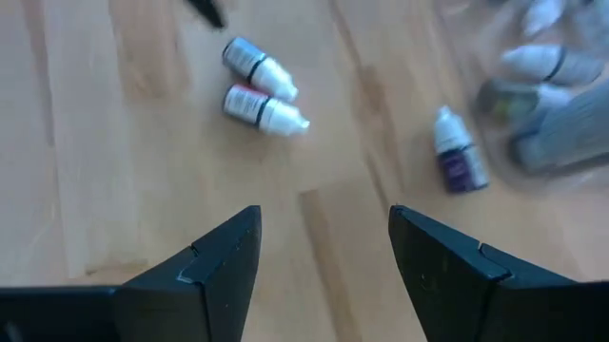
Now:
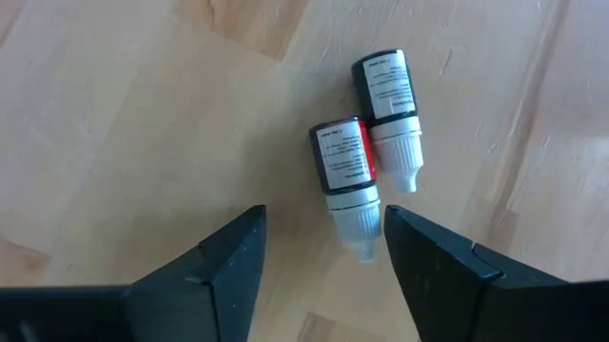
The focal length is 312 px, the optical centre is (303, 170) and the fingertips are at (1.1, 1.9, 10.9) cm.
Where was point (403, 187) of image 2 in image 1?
[286, 96]
